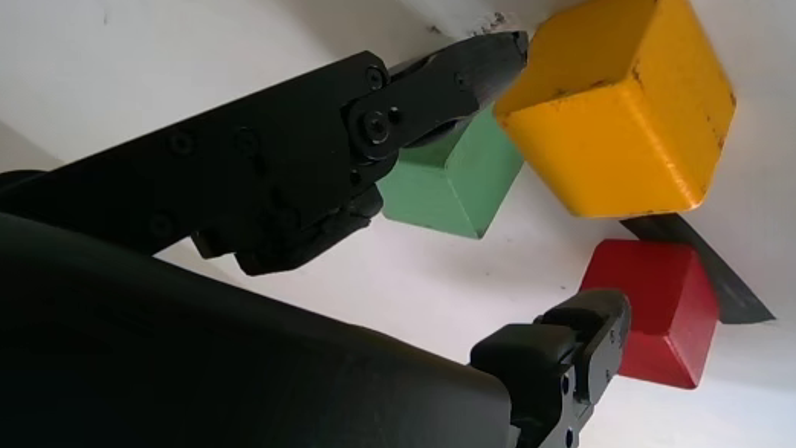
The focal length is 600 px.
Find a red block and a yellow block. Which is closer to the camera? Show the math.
Red block: at (663, 279), depth ~ 25.4 cm
Yellow block: at (619, 109), depth ~ 15.0 cm
Depths: 15.0 < 25.4
Closer: yellow block
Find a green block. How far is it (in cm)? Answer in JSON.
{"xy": [449, 185], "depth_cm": 21.5}
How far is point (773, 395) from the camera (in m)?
0.34
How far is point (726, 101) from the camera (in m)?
0.18
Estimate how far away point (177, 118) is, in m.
0.40
